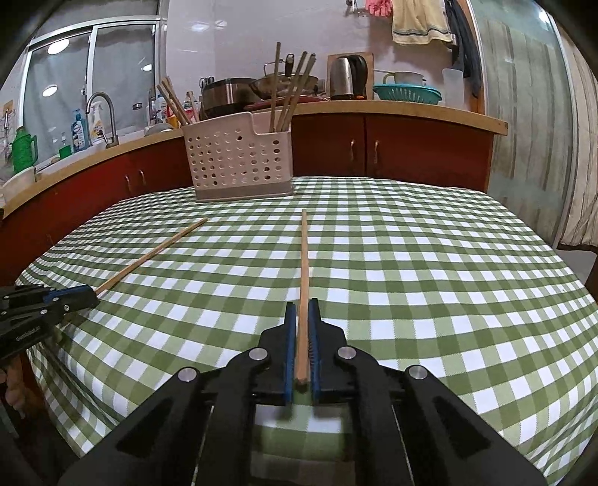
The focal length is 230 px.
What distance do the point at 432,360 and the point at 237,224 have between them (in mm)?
257

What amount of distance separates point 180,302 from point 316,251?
0.423ft

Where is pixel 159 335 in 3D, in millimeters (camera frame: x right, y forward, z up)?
(-100, 132, -58)

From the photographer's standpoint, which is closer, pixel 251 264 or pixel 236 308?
pixel 236 308

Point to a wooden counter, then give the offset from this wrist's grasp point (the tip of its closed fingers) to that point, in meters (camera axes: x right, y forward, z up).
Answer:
(411, 113), offset (0.286, 0.336, 0.398)

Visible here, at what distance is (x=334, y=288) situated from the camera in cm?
16.6

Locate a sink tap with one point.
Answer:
(113,122)

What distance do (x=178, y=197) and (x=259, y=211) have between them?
0.845 ft

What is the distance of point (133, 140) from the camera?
1.981 ft

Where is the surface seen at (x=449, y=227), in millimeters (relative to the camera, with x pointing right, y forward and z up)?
(189, 247, 32)

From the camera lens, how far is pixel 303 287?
163 millimetres

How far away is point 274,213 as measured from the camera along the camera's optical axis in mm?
307

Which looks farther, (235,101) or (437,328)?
(235,101)

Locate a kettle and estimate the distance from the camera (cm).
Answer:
[346, 77], 66.9 cm

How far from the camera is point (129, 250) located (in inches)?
9.79

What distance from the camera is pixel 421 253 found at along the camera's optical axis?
199 mm

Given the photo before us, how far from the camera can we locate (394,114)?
0.501 metres

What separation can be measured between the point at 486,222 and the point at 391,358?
0.289 m

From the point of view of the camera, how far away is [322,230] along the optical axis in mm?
253

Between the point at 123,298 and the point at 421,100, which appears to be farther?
the point at 421,100
